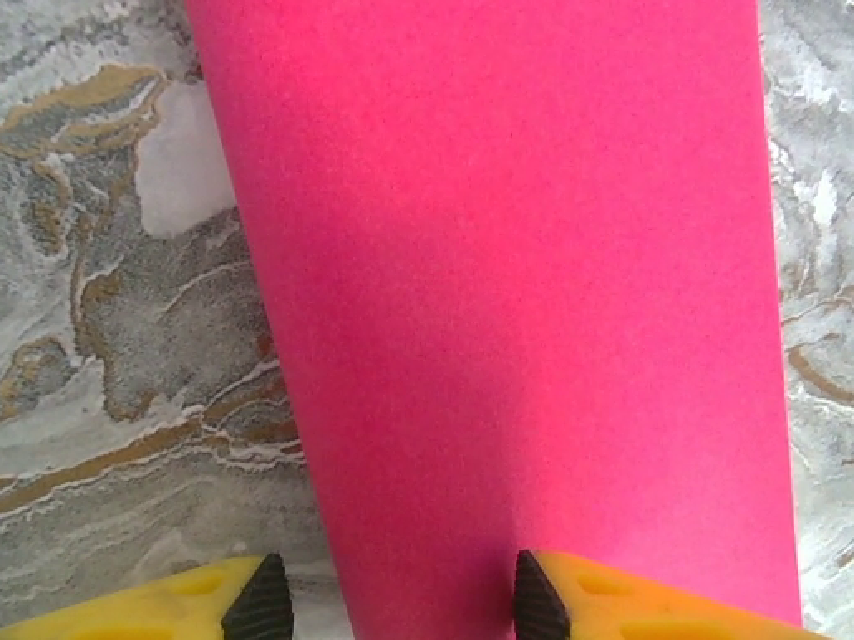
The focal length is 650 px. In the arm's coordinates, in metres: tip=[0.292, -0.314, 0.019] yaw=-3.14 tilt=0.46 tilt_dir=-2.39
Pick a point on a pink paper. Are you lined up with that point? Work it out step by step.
Pink paper: pixel (496, 150)
Spot straight below the gripper: (397, 587)
Offset right in the image ~ 0.014 m
Offset up in the image ~ 0.061 m
Image right, in the arm's axes = (cos(yaw), sin(yaw)) = (cos(-3.14), sin(-3.14)) = (-1.000, -0.002)
Image up, in the arm's axes = (-sin(yaw), cos(yaw)) = (0.002, -1.000)
Move = offset right * image right + offset up * image up = 0.014 * (-1.000, -0.002) + 0.061 * (0.002, -1.000) = (-0.014, -0.061) m
Target = tip + move = (0.292, -0.314) + (-0.014, -0.061) = (0.278, -0.375) m
Distance to move = sqrt((-0.014)**2 + (-0.061)**2) = 0.063 m
Lined up (within 0.02 m)? 0.063 >= 0.02, so no
